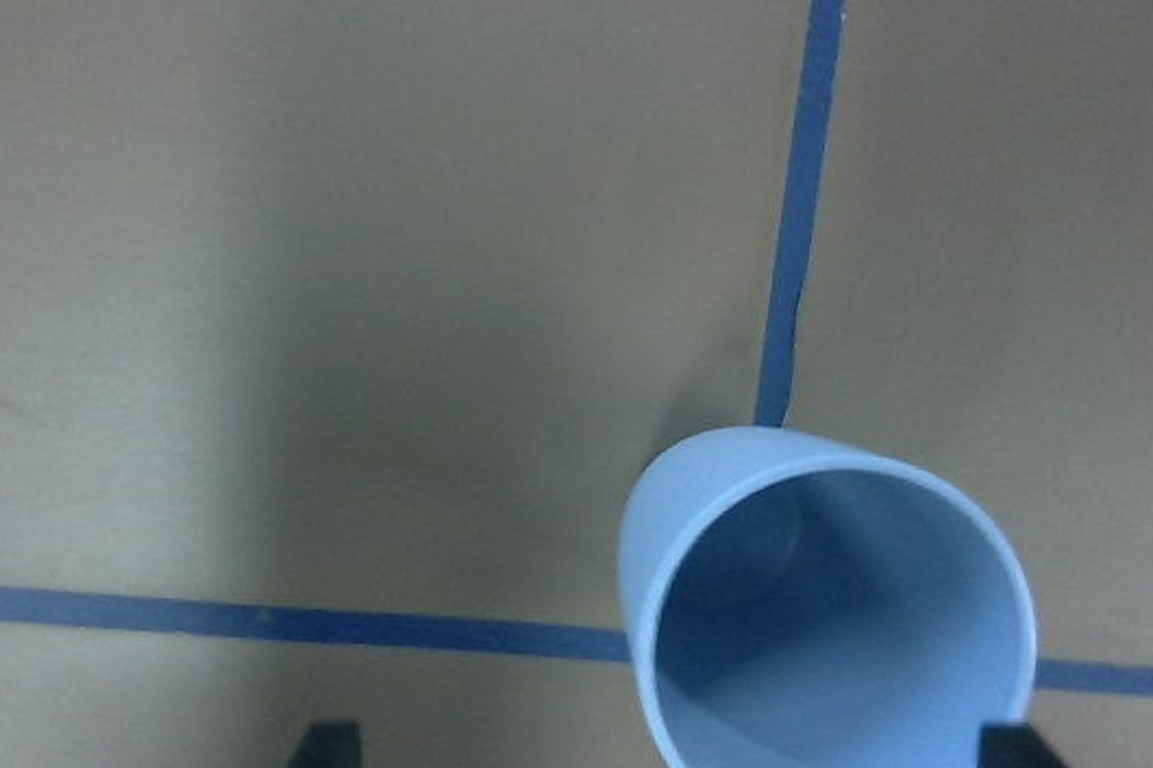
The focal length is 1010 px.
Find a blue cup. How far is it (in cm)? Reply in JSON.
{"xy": [829, 616], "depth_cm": 28.5}
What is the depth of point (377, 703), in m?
0.30
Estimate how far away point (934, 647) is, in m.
0.24
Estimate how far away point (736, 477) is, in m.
0.20
